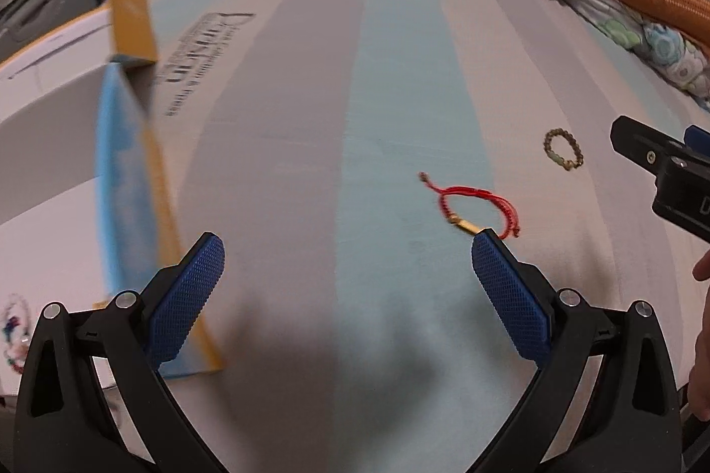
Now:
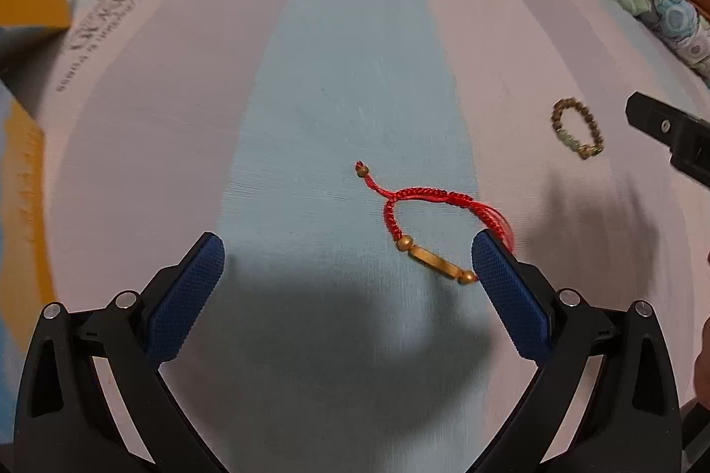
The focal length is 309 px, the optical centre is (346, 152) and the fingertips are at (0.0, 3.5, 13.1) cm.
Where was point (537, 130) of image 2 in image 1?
[533, 152]
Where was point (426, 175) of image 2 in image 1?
[463, 180]
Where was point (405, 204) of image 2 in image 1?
[452, 197]
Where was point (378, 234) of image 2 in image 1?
[437, 214]
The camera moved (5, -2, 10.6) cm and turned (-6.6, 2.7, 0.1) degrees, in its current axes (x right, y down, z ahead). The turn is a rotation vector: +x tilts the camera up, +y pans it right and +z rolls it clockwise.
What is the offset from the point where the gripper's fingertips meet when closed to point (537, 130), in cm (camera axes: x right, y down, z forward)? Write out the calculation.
Match in image 1: (533, 152)
Lens distortion: too large to triangulate
Depth ≈ 20.6 cm
Right of the camera ≈ 14.8 cm
Down from the camera ≈ -1.7 cm
From the fingertips = (right, down, depth) - fingertips = (14.8, -1.7, 20.6) - (0.0, 3.5, 13.1) = (14.8, -5.2, 7.5) cm
Between the fingers? no
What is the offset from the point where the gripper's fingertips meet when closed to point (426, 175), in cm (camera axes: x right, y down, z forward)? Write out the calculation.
Match in image 1: (463, 180)
Lens distortion: small
Without the rotation = (463, 180) rotated by (6.6, -2.7, -0.1) degrees = (446, 144)
Shift in y = 144 - 175 = -31 px
Pixels from centre = 144 - 152 = -8 px
Depth = (focal length * move down - pixels from centre * move ahead) / shift = (309 * (-2) - (-8) * 10.6) / (-31) = (-618 - (-84.8)) / (-31) = -533.2 / (-31) = 17.2 cm
Right of the camera = (x - centre x) * depth / focal length = (426 - 346) * 17.2 / 309 = 4.5 cm
Down from the camera = (y - centre y) * depth / focal length = (175 - 152) * 17.2 / 309 = 1.3 cm
From the fingertips = (right, down, depth) - fingertips = (4.5, 1.3, 17.2) - (0.0, 3.5, 13.1) = (4.5, -2.2, 4.1) cm
Between the fingers? no
